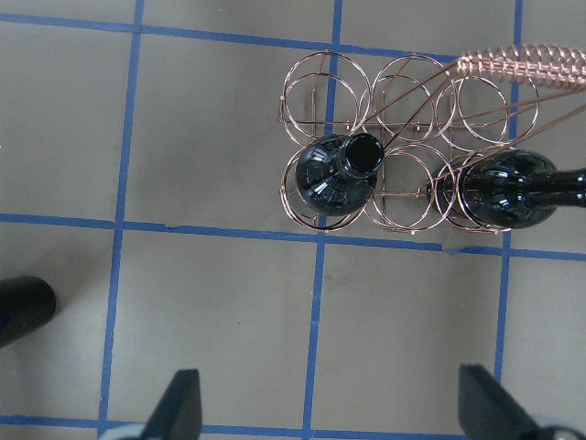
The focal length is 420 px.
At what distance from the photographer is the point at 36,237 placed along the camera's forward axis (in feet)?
1.65

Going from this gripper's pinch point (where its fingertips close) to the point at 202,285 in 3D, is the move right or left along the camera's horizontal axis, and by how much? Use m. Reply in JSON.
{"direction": "left", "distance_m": 0.127}

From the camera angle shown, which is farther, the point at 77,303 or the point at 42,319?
the point at 77,303

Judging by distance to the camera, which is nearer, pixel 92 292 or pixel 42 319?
pixel 42 319

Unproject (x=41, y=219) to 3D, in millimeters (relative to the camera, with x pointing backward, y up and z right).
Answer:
(-502, -3, -305)

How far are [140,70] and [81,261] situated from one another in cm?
24.1

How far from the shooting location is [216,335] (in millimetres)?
514

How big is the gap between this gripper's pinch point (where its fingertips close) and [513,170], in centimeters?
29.1

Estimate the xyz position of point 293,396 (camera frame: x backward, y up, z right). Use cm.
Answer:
(-51.9, -21.9, -0.6)

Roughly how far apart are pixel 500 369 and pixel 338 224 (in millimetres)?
291

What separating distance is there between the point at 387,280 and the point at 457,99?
0.23 meters

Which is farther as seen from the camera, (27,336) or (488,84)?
(488,84)

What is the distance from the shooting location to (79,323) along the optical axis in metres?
0.50

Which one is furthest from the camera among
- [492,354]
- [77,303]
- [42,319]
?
[492,354]

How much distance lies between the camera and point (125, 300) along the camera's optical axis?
507 millimetres

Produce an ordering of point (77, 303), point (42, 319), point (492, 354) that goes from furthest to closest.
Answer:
point (492, 354) > point (77, 303) > point (42, 319)

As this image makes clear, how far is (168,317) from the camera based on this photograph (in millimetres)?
510

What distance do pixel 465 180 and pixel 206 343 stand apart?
13.69 inches

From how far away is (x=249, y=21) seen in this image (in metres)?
0.52

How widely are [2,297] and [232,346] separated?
245mm

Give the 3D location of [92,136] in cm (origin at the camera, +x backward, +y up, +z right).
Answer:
(-50.7, 9.7, -24.6)

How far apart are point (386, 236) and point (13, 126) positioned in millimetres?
470

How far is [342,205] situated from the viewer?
35.8cm

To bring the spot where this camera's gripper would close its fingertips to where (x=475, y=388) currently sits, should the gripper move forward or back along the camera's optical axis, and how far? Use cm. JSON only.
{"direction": "back", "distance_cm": 2.8}

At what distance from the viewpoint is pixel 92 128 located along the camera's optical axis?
50.7 centimetres

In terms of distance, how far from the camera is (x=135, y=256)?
509mm

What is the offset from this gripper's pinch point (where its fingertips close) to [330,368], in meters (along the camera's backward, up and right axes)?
(-0.362, -0.126, 0.028)
